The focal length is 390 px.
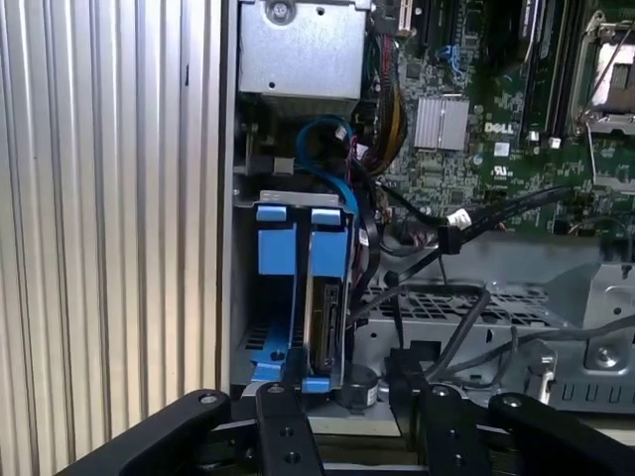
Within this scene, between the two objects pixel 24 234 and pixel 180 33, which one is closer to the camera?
pixel 180 33

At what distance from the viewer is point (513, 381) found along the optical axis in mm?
278

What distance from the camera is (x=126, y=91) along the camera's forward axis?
0.352m

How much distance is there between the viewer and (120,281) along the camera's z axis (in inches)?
15.05

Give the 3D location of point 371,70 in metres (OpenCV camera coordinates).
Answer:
(0.042, -0.136, 0.310)

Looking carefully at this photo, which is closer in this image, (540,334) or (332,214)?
(332,214)

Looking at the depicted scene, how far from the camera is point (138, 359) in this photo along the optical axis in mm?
398

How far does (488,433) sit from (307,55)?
0.590 feet

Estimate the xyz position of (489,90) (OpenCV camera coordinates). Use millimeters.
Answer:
(149, -132, 338)

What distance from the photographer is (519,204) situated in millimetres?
354

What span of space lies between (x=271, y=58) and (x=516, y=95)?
0.245 meters

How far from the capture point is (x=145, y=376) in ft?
1.324

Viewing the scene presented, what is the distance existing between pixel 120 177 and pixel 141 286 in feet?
0.351

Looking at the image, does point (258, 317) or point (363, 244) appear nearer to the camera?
point (363, 244)

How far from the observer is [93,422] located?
16.06 inches

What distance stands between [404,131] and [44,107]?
0.321m

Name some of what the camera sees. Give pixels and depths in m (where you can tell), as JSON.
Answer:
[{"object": "cables", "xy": [476, 221]}, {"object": "disk", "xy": [324, 308], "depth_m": 0.238}, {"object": "cage", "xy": [516, 302], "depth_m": 0.355}]

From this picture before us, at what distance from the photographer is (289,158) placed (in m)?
0.271
